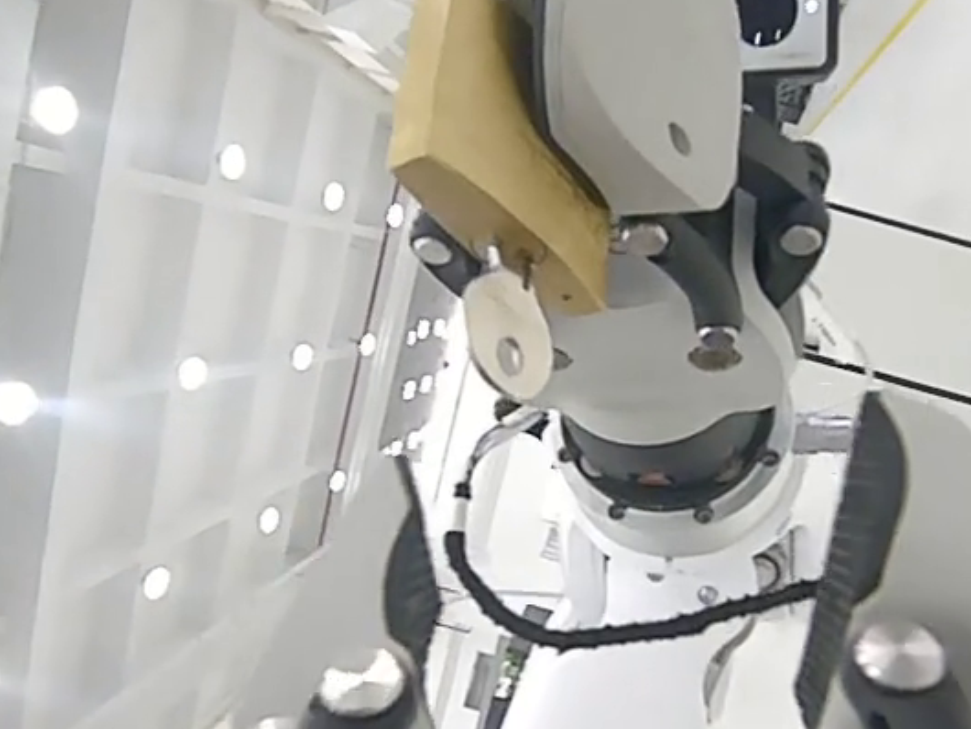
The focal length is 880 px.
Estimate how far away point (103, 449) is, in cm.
435.6
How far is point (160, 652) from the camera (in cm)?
526.7
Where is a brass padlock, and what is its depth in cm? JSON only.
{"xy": [486, 129], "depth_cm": 11.7}
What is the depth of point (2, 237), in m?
3.532
